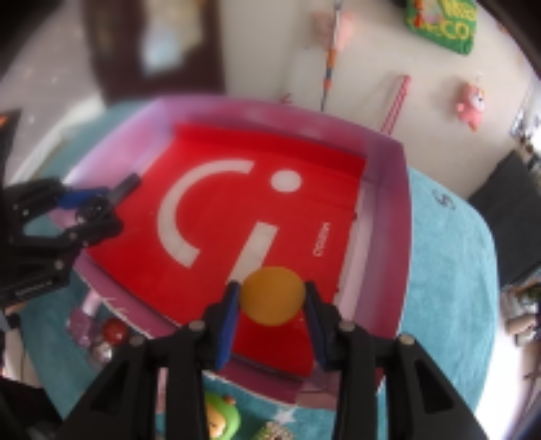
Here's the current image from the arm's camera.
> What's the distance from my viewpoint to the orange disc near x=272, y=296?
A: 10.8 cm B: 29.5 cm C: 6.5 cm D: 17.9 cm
A
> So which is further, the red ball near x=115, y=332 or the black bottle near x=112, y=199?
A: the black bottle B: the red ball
A
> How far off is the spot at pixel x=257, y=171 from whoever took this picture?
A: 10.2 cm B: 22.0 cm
B
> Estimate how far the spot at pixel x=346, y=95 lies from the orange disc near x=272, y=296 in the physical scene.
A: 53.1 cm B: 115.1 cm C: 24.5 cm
B
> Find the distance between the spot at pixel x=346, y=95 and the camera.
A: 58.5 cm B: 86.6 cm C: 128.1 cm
B
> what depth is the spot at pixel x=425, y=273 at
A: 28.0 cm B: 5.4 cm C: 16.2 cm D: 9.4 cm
C
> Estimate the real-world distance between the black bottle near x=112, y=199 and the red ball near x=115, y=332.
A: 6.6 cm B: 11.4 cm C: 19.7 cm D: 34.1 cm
B
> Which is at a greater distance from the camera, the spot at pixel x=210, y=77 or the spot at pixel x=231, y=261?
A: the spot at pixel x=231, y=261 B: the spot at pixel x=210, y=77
B
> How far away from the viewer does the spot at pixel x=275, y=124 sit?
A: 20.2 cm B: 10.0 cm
A
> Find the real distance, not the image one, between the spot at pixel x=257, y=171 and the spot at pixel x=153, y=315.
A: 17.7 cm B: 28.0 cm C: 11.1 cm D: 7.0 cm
A
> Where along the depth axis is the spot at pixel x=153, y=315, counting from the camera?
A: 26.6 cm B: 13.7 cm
B
